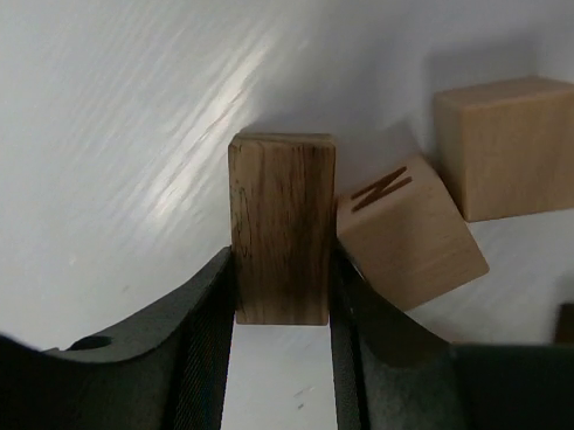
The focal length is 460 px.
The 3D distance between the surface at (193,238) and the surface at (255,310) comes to 3.3 cm.
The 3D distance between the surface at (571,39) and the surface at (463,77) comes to 3.0 cm.
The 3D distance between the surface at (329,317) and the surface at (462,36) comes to 9.2 cm.
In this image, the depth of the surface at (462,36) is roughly 12.4 cm.
